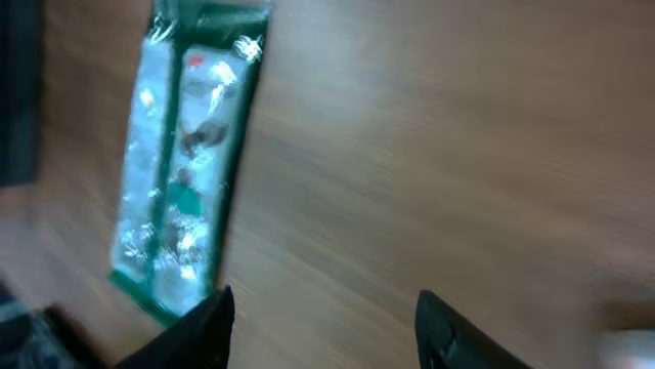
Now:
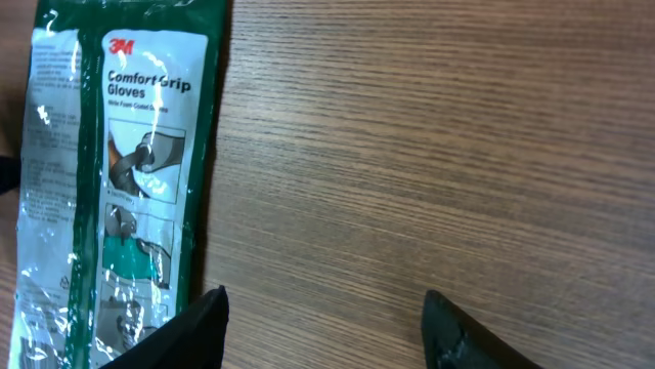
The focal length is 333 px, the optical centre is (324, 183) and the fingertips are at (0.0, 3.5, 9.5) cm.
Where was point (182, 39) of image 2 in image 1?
[230, 62]
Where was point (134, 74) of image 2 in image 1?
[200, 82]
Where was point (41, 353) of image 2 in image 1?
[131, 250]
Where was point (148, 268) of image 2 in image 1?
[196, 208]
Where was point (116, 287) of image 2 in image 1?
[177, 216]
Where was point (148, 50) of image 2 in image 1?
[210, 67]
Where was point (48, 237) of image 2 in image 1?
[140, 178]
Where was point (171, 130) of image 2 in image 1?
[218, 123]
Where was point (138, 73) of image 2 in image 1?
[202, 82]
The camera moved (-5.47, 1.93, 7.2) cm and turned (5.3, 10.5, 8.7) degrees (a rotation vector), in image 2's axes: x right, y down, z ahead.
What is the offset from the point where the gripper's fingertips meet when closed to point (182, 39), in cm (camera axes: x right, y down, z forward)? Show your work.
In image 1: (230, 62)
Lens distortion: small
With the camera's turn undone = (230, 62) rotated by (-5.3, -10.5, -8.7) degrees = (147, 109)
Shift in y = 109 - 39 = 70 px
Pixels from centre = 109 - 183 = -74 px
Depth = (focal length * move down - pixels from centre * move ahead) / shift = (333 * 1.93 - (-74) * 7.2) / 70 = (642.69 - (-532.8)) / 70 = 1175.49 / 70 = 16.8 cm
Right of the camera = (x - centre x) * depth / focal length = (182 - 324) * 16.8 / 333 = -7.2 cm
Down from the camera = (y - centre y) * depth / focal length = (39 - 183) * 16.8 / 333 = -7.3 cm
Offset = (right, down, depth) - fingertips = (-7.2, -7.3, 16.8) - (0.0, 3.5, 9.5) = (-7.2, -10.8, 7.3) cm
Between the fingers? no
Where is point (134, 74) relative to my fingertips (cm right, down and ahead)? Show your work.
In image 1: (200, 82)
Lens distortion: small
With the camera's turn undone = (200, 82) rotated by (-5.3, -10.5, -8.7) degrees = (115, 133)
Shift in y = 133 - 74 = 59 px
Pixels from centre = 133 - 183 = -50 px
Depth = (focal length * move down - pixels from centre * move ahead) / shift = (333 * 1.93 - (-50) * 7.2) / 59 = (642.69 - (-360)) / 59 = 1002.69 / 59 = 17.0 cm
Right of the camera = (x - centre x) * depth / focal length = (134 - 324) * 17.0 / 333 = -9.7 cm
Down from the camera = (y - centre y) * depth / focal length = (74 - 183) * 17.0 / 333 = -5.6 cm
Offset = (right, down, depth) - fingertips = (-9.7, -5.6, 17.0) - (0.0, 3.5, 9.5) = (-9.7, -9.1, 7.5) cm
Between the fingers? no
